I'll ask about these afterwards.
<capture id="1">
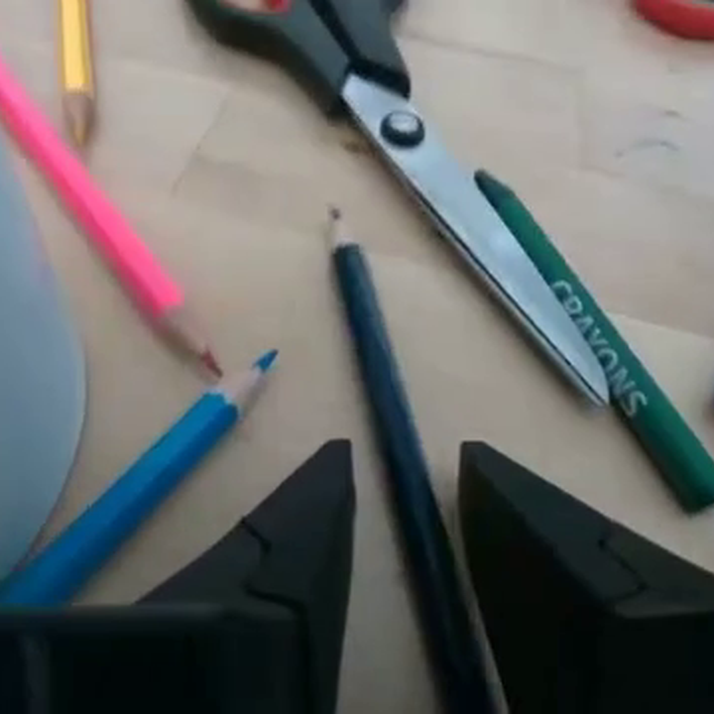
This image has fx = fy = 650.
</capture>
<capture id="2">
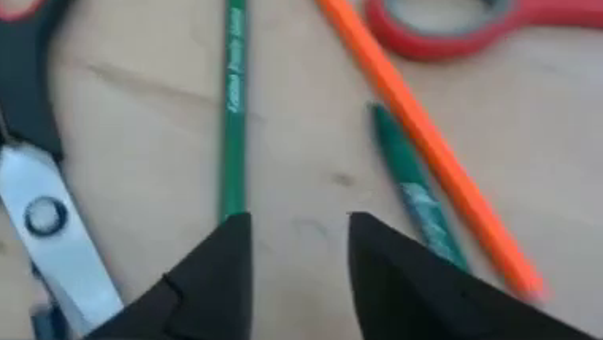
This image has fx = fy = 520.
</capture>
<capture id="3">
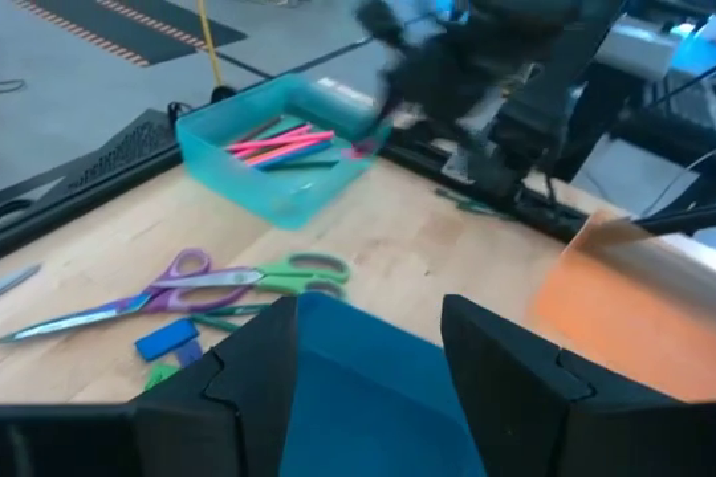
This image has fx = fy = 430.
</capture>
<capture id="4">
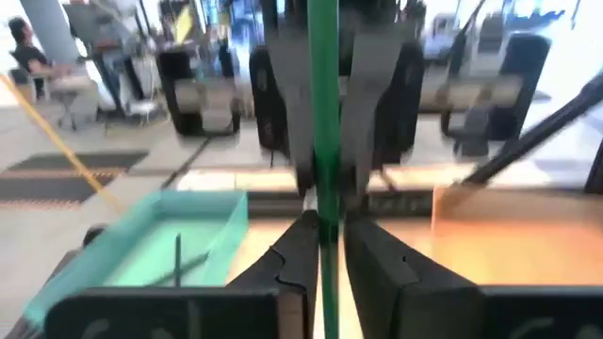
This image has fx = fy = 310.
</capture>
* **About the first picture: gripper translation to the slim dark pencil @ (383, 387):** 0.1 inches to the left, 0.4 inches up and 0.5 inches forward.
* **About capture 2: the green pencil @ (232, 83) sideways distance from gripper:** 0.7 inches to the left.
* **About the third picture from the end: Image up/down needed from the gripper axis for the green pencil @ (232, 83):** Up.
